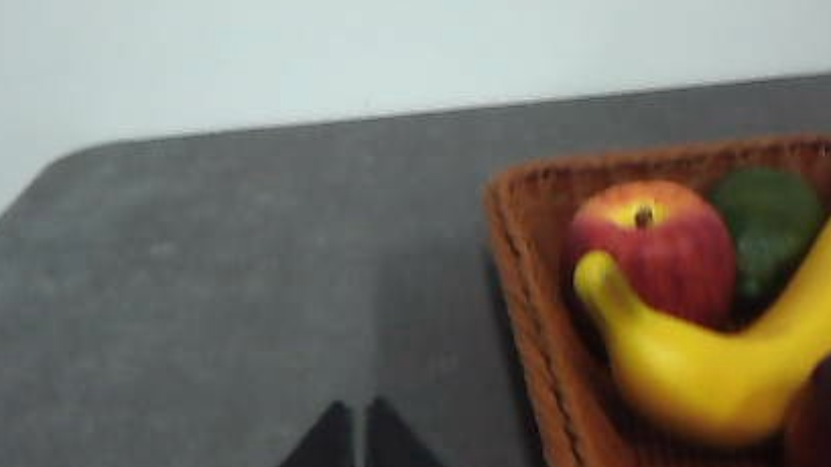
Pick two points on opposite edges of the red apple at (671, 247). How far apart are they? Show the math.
Real span ≈ 6.4 cm
Edge pixels: (572, 219), (734, 266)
Span in pixels = √((734 - 572)² + (266 - 219)²) = 169 px
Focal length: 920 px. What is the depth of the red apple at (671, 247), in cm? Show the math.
Depth = focal length · real span / span in pixels = 920 · 6.4 / 169 = 34.8 cm
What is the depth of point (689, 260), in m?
0.35
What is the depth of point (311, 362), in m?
0.43
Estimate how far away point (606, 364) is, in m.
0.38
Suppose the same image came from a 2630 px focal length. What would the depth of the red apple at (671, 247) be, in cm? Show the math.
Depth = focal length · real span / span in pixels = 2630 · 6.4 / 169 = 99.6 cm
